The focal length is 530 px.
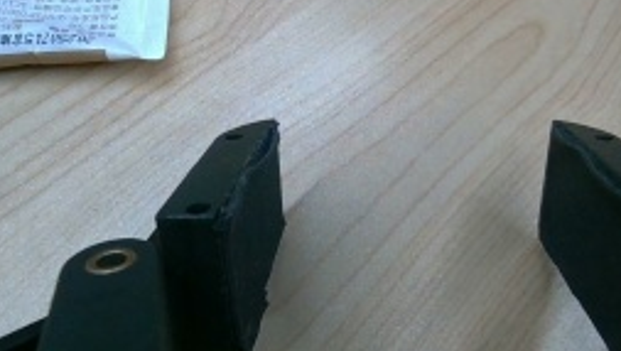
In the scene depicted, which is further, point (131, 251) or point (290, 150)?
point (290, 150)

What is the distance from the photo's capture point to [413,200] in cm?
10.9

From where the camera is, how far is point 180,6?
137mm

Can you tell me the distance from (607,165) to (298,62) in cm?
7.5

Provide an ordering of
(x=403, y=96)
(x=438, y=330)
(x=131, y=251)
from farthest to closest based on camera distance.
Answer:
1. (x=403, y=96)
2. (x=438, y=330)
3. (x=131, y=251)

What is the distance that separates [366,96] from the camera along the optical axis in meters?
0.122

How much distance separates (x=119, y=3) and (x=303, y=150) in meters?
0.056

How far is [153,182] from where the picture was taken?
11.4cm

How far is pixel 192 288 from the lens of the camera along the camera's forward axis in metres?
0.072

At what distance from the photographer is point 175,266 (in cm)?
7.1

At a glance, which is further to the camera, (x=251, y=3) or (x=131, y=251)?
(x=251, y=3)

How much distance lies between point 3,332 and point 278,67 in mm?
75

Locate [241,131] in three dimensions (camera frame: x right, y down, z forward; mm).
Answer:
(-12, -8, 94)

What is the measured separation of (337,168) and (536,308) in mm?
49

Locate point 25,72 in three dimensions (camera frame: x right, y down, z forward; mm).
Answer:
(-63, -23, 128)

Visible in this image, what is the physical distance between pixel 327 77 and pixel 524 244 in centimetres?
5.8

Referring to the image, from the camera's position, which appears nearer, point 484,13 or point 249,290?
point 249,290

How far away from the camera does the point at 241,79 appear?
0.411 feet

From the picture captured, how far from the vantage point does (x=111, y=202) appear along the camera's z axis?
113mm

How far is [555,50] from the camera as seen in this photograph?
127 mm

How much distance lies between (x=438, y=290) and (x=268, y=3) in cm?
8.2

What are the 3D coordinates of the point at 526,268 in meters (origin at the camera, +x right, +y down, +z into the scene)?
(0.043, 0.019, 0.101)

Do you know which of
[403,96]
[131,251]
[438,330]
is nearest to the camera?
[131,251]
